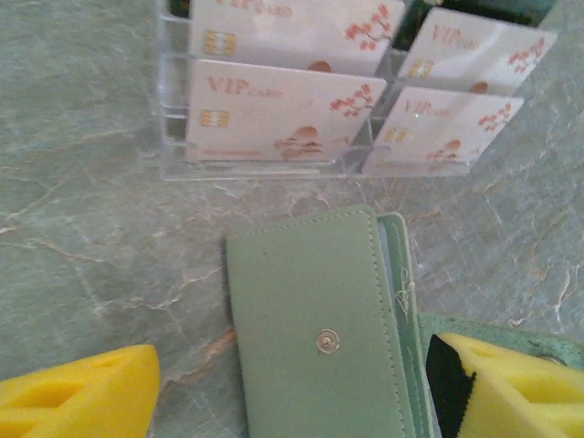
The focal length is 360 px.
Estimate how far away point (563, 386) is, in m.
0.07
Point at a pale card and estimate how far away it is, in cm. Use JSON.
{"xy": [254, 113], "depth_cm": 15.7}
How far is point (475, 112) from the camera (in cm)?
19.5
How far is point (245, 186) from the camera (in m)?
0.18
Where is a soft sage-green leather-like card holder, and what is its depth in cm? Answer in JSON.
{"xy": [321, 286], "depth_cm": 14.8}
